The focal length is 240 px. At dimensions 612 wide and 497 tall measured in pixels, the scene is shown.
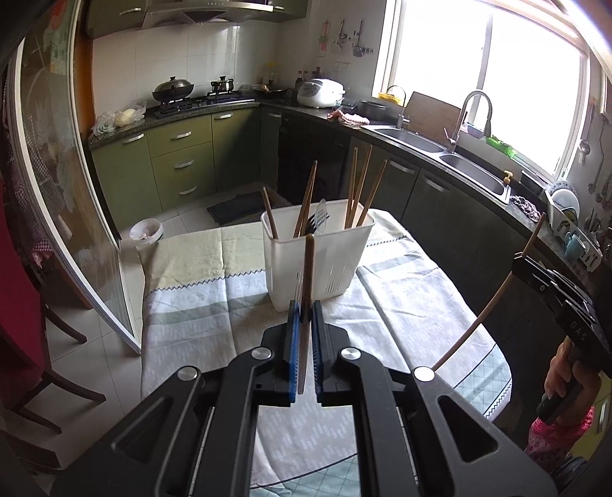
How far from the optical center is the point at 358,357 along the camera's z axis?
0.078 m

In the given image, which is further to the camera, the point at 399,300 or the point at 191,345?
the point at 399,300

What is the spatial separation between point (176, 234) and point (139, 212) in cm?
35.0

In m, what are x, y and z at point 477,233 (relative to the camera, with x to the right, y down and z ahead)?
(0.701, -0.069, 0.759)

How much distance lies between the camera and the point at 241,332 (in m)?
0.337

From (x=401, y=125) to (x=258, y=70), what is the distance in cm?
150.9

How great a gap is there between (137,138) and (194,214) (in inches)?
30.19

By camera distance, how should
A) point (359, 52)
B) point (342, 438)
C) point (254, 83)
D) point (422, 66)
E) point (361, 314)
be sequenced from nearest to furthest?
point (342, 438)
point (361, 314)
point (422, 66)
point (359, 52)
point (254, 83)

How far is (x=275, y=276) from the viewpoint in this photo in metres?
0.306

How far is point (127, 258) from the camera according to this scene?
1.295 meters

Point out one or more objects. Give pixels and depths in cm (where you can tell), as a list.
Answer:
- double sink (451, 153): 103.0 cm
- cloth-covered table (214, 317): 34.9 cm
- dark fork (316, 222): 32.0 cm
- white plastic utensil holder (318, 256)
- glass sliding door (69, 191)
- wooden chopstick (308, 275)

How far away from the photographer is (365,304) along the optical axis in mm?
395

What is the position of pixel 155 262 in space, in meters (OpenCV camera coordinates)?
(-0.306, 0.024, 0.416)

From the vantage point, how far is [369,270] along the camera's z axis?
45.5cm

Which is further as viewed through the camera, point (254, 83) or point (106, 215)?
point (254, 83)

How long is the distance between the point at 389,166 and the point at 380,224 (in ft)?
1.820

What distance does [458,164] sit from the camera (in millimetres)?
1025

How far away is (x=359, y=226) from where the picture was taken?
29.3 cm
